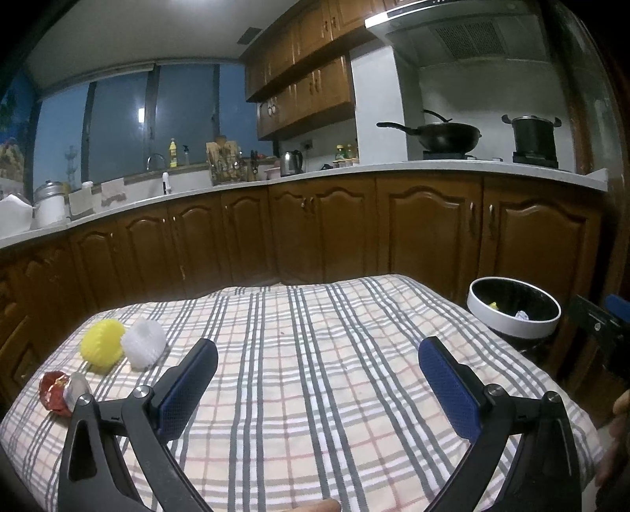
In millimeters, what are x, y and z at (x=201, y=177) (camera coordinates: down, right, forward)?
(-631, -859, 1577)

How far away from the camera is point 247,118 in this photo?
1806 millimetres

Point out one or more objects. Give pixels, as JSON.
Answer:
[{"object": "yellow foam net", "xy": [101, 344]}, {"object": "red wrapper", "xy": [59, 394]}, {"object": "plaid cloth", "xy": [315, 373]}, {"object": "trash bin", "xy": [512, 315]}, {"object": "white foam net", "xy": [144, 344]}]

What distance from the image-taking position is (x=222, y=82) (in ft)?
5.33

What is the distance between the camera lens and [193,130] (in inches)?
62.35

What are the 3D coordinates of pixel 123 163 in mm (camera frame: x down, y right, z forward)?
(-768, -1498, 1313)

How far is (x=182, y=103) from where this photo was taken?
1.49 metres

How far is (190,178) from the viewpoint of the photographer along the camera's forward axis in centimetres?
153.1

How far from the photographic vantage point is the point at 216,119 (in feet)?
5.47

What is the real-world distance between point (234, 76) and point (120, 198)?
57.95 inches

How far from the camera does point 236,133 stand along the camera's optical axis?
177.2 cm

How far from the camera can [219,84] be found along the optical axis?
5.309ft

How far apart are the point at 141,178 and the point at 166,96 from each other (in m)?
0.79

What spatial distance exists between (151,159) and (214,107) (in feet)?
2.28
